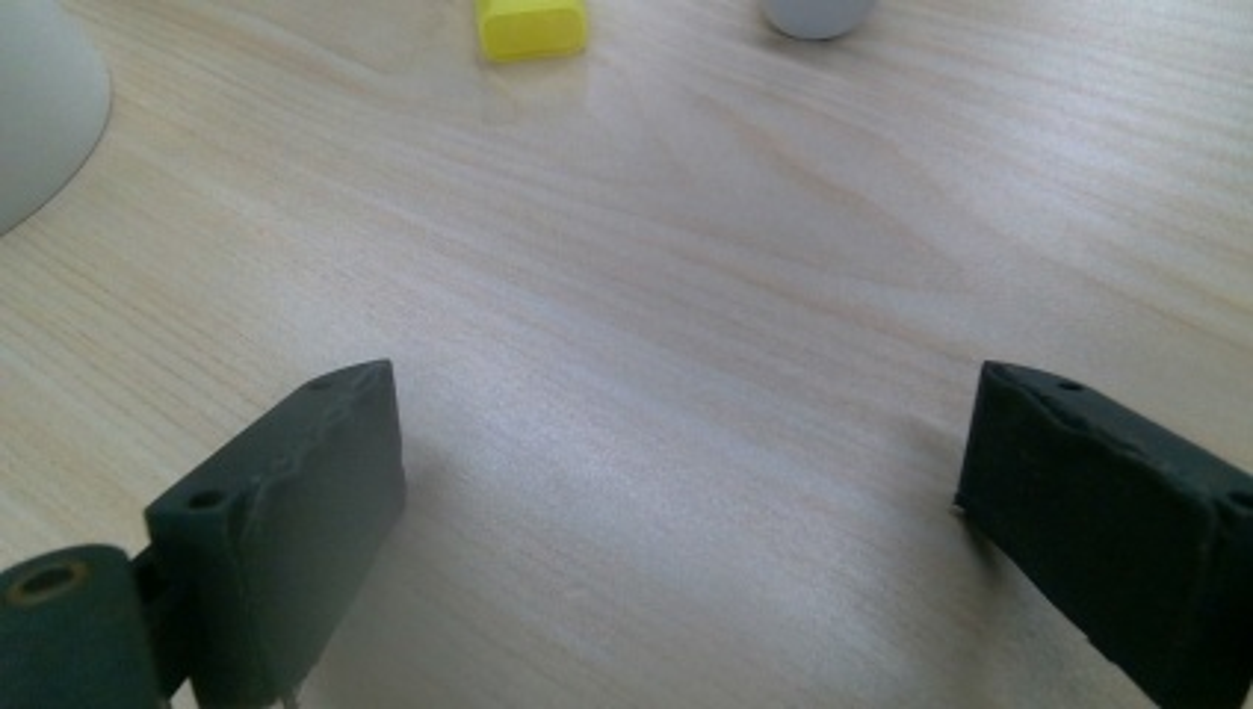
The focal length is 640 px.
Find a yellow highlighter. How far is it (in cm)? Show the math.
Position in the image: (515, 36)
Endpoints: (480, 31), (586, 31)
Span in pixels = 586 − 480 = 106 px
Physical span ≈ 2.3 cm
Distance = focal length × physical span / span in pixels = 640 × 2.3 / 106 = 13.9 cm
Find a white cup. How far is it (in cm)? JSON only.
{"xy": [54, 78], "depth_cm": 12.6}
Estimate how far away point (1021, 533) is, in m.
0.08
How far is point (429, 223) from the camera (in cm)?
12.5
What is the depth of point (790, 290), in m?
0.12
